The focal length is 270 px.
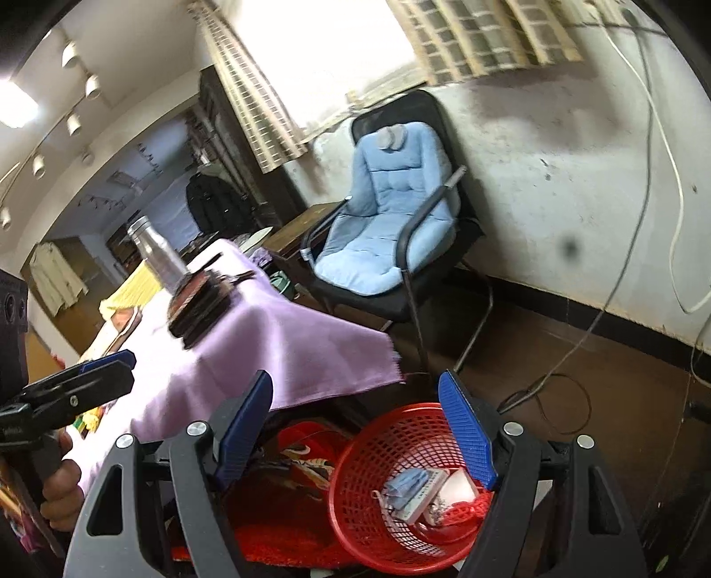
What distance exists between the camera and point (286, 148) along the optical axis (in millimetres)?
1292

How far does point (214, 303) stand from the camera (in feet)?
0.862

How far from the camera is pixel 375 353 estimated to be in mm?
321

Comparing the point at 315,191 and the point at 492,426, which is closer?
the point at 492,426

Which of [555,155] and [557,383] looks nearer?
[555,155]

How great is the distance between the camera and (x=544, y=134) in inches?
18.60

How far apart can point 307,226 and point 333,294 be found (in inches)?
28.94

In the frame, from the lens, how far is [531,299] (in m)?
0.918

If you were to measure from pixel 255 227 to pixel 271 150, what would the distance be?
147.4cm

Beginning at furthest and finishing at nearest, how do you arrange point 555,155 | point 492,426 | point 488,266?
point 488,266, point 555,155, point 492,426

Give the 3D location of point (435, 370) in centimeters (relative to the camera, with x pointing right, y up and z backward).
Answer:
(30.0, -26.0, -100.4)

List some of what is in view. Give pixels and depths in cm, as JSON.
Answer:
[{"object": "blue face mask", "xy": [407, 483], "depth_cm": 32.7}]

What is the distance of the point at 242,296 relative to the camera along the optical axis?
27.8 cm

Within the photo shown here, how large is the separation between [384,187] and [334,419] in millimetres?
843

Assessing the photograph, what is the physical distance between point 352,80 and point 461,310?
107.0cm

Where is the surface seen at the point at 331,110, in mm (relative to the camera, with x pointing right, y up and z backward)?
(-125, 915, -1066)

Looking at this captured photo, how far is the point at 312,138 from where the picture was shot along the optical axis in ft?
4.162

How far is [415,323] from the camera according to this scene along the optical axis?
2.268 feet
